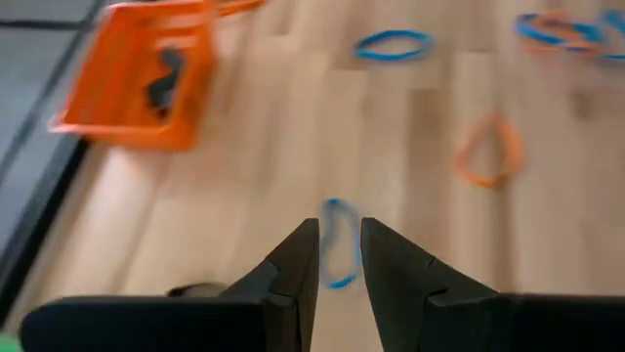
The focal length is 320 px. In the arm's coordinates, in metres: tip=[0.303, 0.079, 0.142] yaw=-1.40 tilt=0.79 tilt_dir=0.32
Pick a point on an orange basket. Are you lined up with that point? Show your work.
Orange basket: at (111, 113)
Going straight down, the gripper lands at: (358, 283)
Gap right in the picture ~ -0.239 m
Gap up in the picture ~ 0.167 m
Picture right, in the arm's axes = (cos(yaw), sin(yaw)) = (cos(-1.40), sin(-1.40)) = (0.170, -0.985)
Picture up, in the arm's axes = (-sin(yaw), cos(yaw)) = (0.985, 0.170)
Move = gap right * picture right + gap up * picture up = -0.239 * (0.170, -0.985) + 0.167 * (0.985, 0.170) = (0.124, 0.264) m
Goal = tip + move = (0.303, 0.079) + (0.124, 0.264) = (0.427, 0.343) m
Distance to move = sqrt(0.124**2 + 0.264**2) = 0.292 m
Lined up (within 0.02 m)? 0.292 >= 0.02, so no
